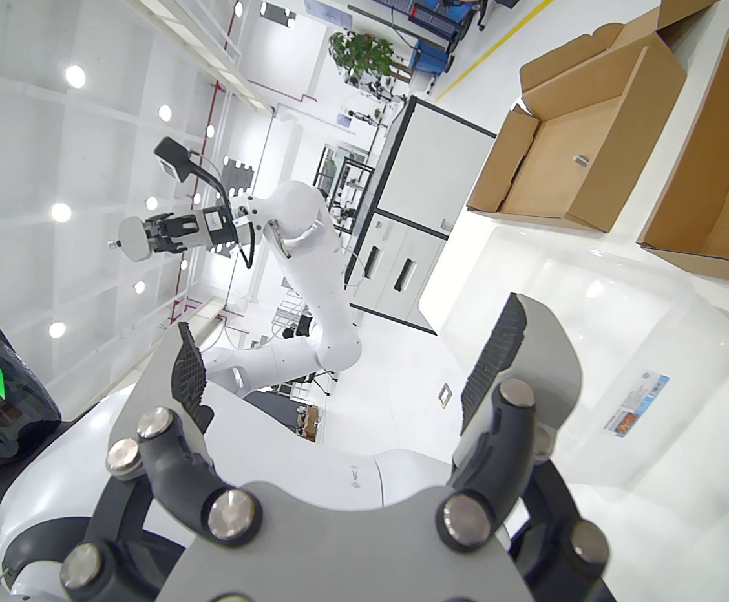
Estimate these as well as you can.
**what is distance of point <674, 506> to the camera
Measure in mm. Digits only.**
231

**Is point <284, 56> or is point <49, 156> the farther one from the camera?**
point <284, 56>

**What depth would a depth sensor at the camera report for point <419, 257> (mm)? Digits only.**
1161

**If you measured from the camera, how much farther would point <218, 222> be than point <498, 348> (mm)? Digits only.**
358

